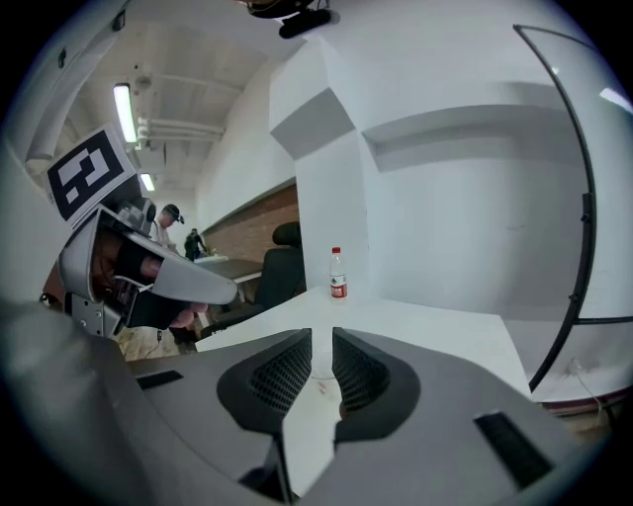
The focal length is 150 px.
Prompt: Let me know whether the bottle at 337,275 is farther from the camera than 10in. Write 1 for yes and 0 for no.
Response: 1

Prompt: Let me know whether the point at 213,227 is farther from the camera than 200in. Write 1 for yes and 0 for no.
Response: 0

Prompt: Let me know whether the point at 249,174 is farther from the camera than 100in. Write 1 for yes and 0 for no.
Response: 0

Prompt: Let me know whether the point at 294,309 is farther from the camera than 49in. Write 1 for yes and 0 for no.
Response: 0

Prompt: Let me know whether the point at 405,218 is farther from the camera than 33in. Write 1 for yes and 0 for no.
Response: 0

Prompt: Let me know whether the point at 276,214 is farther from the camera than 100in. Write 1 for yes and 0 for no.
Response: 0

